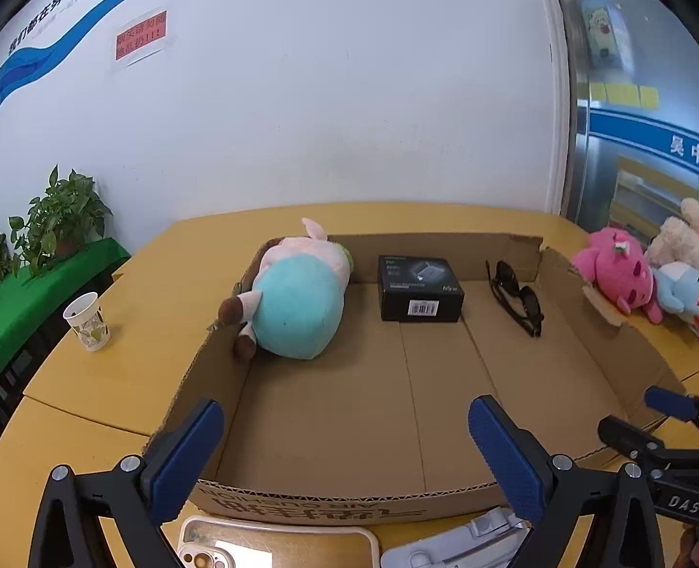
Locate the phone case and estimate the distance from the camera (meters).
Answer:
(276,561), 0.132 meters

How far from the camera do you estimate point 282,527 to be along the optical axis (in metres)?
0.154

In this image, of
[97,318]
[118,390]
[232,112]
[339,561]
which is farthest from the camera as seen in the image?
[232,112]

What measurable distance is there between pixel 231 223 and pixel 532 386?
79.6 cm

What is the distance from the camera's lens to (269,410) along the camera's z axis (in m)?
0.249

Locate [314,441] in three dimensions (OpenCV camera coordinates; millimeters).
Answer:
(-29, 130, 222)

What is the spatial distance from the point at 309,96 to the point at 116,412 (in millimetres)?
865

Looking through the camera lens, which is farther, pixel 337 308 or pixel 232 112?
pixel 232 112

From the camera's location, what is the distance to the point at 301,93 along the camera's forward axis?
2.403 feet

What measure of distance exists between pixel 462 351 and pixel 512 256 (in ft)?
0.707

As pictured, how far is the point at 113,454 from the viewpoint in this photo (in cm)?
19.0

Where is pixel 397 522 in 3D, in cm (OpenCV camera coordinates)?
(3.4, 16.2, 15.3)

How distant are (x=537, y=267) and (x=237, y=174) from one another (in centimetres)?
84.5

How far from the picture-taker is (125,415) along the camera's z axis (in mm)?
234

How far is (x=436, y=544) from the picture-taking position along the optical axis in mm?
133

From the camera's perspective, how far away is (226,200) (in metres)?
0.887

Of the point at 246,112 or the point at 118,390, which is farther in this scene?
the point at 246,112

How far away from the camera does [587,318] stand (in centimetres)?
29.9
